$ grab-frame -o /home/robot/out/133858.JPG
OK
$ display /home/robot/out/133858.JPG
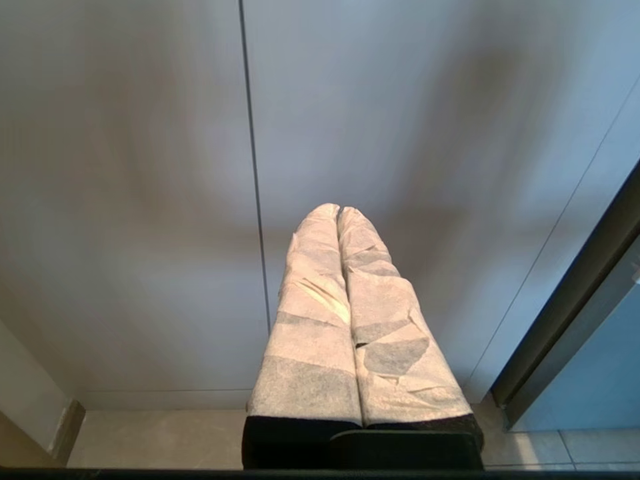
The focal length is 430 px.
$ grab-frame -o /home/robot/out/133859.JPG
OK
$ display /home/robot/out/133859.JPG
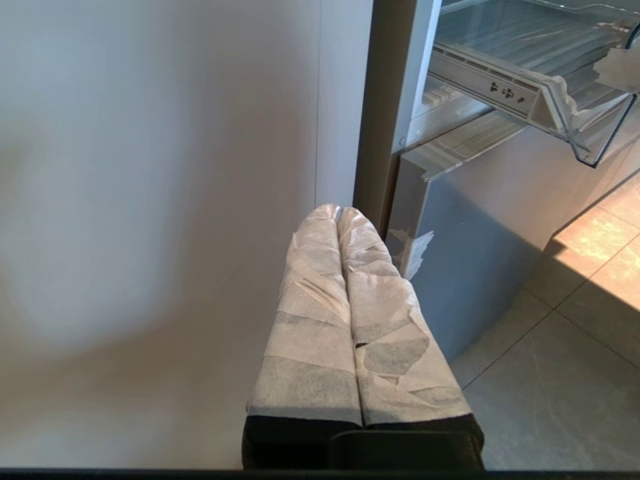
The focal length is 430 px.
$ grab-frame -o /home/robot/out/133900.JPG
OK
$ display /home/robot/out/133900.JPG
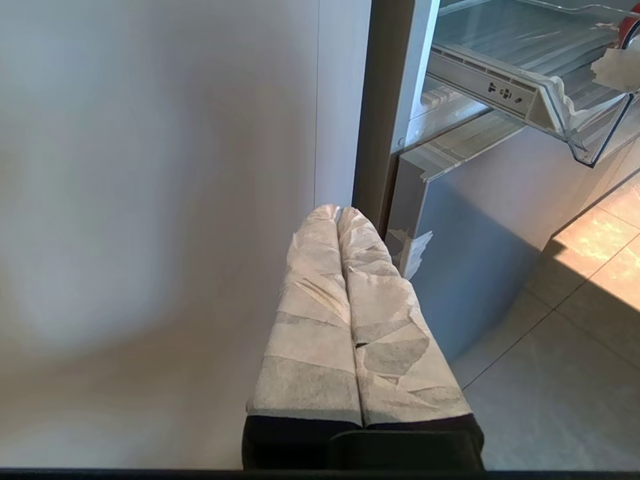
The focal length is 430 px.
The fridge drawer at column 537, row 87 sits 44.4 cm from the camera.
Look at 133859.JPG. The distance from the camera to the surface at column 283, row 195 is 47.9 cm.
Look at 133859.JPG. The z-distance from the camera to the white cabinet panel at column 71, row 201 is 31.9 cm.
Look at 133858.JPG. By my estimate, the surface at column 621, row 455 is 104.5 cm from the camera.
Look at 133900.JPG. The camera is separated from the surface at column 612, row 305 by 133.8 cm.
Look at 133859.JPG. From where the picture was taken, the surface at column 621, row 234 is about 153.1 cm away.
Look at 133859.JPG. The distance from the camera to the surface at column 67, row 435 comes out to 52.4 cm.
